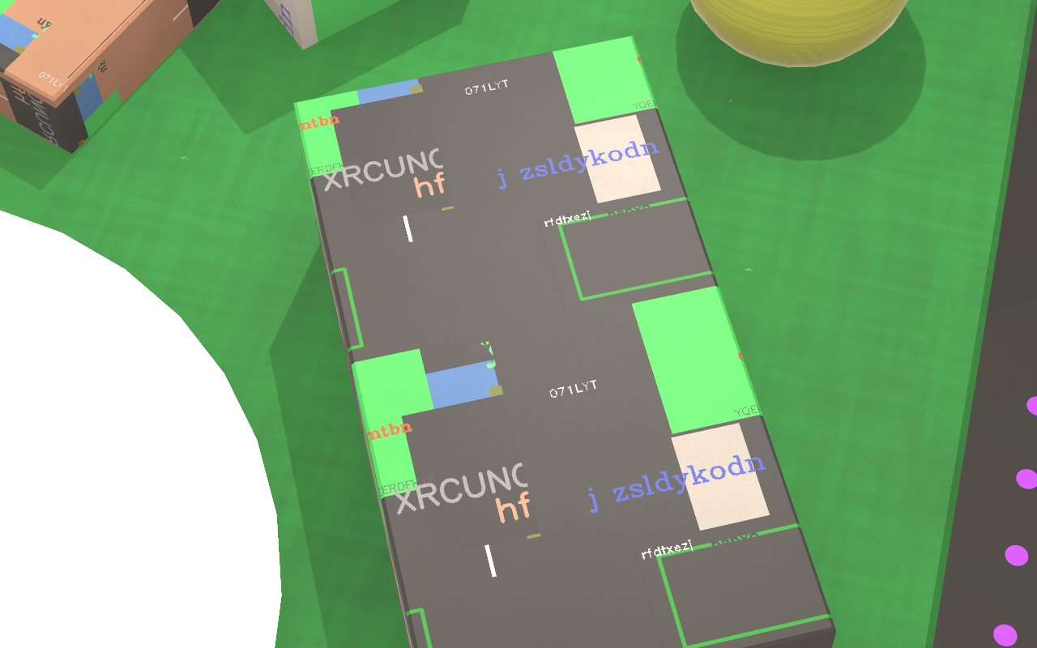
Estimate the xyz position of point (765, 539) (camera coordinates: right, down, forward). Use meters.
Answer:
(0.053, 0.047, 0.438)

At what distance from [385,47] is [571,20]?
5.5cm

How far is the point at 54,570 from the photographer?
0.503m

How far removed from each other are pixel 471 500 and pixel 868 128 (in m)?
0.194

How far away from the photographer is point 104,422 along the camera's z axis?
20.37 inches

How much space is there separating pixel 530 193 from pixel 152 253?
125 millimetres

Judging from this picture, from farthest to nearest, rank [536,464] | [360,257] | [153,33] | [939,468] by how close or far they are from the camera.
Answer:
[153,33] > [939,468] > [360,257] > [536,464]

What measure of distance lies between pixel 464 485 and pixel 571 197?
8.1 centimetres

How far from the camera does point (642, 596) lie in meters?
0.432

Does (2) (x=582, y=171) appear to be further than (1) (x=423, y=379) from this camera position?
Yes

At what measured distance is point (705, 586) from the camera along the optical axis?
433 mm

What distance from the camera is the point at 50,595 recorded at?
19.68 inches

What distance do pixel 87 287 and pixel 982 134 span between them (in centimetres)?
25.1

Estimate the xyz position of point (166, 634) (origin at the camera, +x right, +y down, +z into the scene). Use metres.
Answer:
(-0.084, 0.074, 0.485)

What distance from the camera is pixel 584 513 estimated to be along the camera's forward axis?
1.452 feet

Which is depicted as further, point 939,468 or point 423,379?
point 939,468

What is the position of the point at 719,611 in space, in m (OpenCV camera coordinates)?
(0.043, 0.061, 0.430)

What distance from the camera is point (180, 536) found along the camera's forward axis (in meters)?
0.498

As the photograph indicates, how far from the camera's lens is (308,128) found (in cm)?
50.0

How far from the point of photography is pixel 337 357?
539mm

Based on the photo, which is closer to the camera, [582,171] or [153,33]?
[582,171]

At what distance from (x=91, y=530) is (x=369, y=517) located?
0.069m

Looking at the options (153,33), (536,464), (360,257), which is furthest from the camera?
(153,33)
